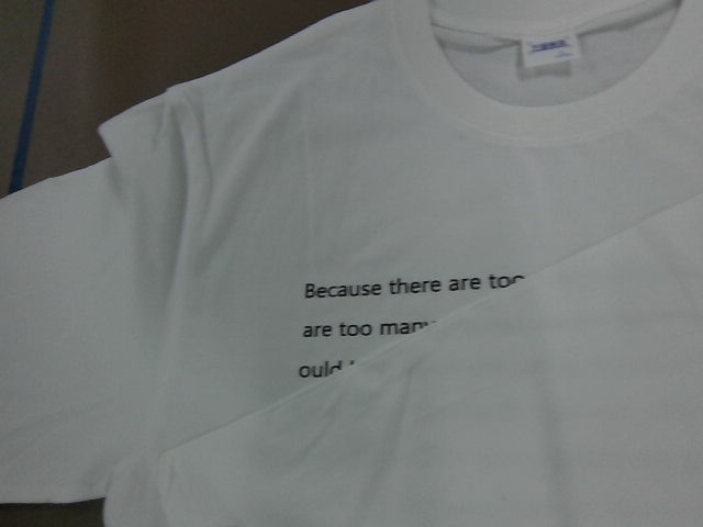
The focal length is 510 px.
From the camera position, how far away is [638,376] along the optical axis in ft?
0.827

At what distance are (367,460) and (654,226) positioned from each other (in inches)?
7.70

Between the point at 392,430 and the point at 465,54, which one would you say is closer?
the point at 392,430

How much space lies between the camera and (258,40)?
0.347 meters

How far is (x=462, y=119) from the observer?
0.994 ft

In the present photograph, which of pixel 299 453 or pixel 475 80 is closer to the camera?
pixel 299 453

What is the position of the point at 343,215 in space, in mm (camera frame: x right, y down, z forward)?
(-6, -28, 305)

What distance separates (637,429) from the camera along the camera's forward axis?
0.808ft

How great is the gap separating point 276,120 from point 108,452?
228 millimetres

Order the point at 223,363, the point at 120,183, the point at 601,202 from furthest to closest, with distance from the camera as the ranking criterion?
the point at 120,183 → the point at 223,363 → the point at 601,202

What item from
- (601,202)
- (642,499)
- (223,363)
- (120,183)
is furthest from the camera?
(120,183)

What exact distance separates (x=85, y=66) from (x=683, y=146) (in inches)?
15.64

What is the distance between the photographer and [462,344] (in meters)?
0.273

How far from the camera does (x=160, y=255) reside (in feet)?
1.061

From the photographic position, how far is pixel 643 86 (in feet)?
0.937

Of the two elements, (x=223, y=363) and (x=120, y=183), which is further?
(x=120, y=183)

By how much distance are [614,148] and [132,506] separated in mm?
339

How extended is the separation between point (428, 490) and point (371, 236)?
14.0cm

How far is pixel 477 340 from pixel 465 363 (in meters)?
0.014

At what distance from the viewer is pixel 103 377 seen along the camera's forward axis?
0.313m

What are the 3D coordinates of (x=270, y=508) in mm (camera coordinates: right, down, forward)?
(-44, 134, 274)

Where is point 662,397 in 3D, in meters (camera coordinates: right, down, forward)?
(0.151, 0.066, 0.247)

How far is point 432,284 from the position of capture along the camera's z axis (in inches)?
11.20
